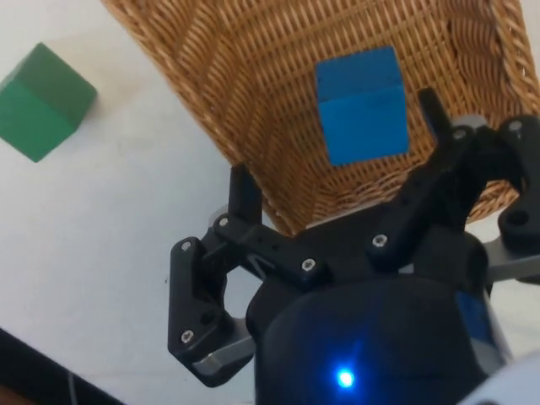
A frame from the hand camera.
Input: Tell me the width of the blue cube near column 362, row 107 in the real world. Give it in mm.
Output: 50 mm.
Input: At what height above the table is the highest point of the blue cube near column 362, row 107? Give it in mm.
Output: 68 mm.
